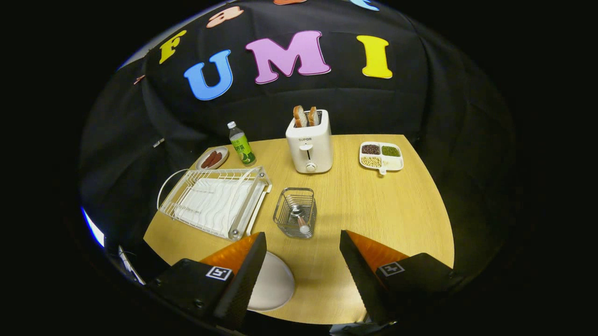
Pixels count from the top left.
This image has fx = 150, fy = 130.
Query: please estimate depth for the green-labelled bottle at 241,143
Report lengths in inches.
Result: 21 inches
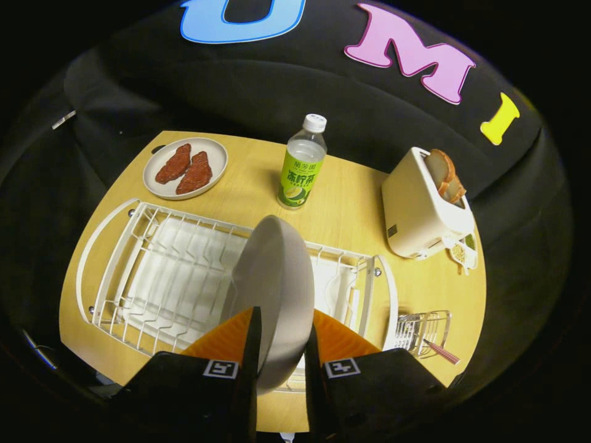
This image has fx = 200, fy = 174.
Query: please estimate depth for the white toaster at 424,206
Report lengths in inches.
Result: 11 inches
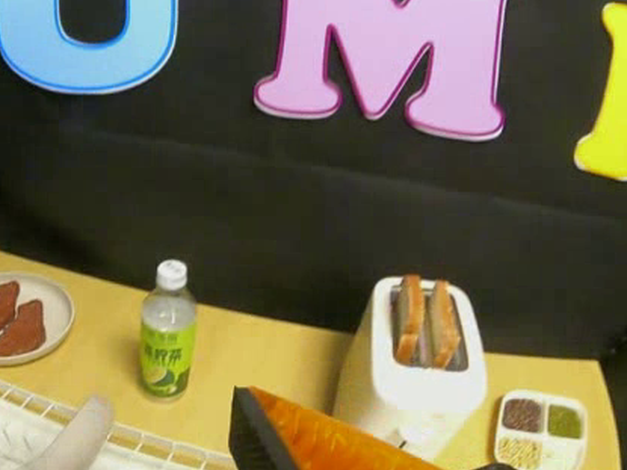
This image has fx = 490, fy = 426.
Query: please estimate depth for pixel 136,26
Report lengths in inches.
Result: 23 inches
